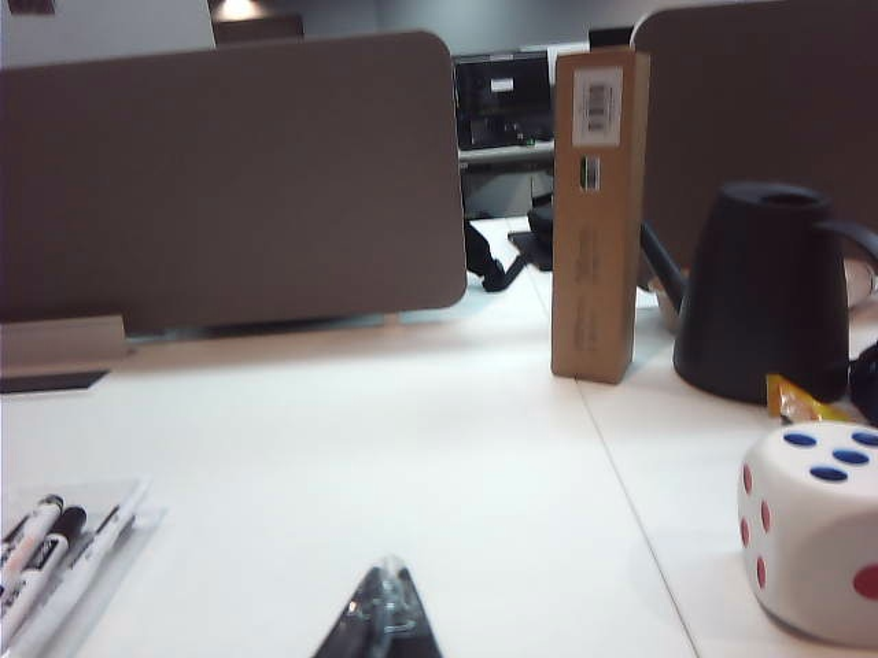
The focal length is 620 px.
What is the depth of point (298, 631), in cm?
33.4
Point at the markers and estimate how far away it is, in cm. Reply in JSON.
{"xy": [34, 546], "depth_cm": 39.0}
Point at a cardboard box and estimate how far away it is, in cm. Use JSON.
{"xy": [597, 211], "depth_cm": 54.8}
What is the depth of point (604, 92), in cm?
51.1
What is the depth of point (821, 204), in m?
0.49
